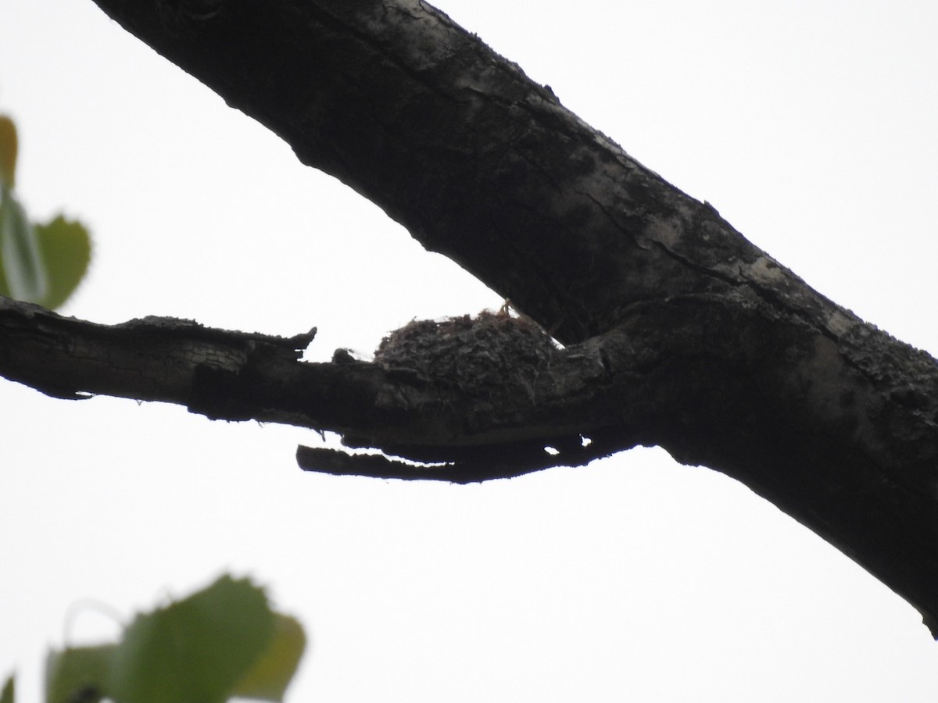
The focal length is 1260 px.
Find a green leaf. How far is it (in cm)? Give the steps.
Position in the image: (62, 258)
Edge pixels: (59, 306), (65, 219)
Apparent span = √((65 - 59)² + (306 - 219)²) = 87 px
True span ≈ 3.5 cm
Distance = focal length · true span / apparent span = 1260 · 3.5 / 87 = 50.7 cm
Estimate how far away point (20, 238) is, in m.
0.486
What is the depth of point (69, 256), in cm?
50.2
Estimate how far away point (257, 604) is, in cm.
42.0
